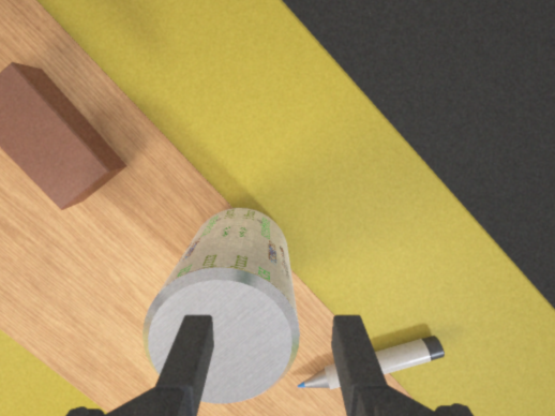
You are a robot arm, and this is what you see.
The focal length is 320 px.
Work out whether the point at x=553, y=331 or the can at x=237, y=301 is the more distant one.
The point at x=553, y=331.
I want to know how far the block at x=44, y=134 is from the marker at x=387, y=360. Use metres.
Approximately 0.302 meters.
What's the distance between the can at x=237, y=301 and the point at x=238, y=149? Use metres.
Approximately 0.126 meters.
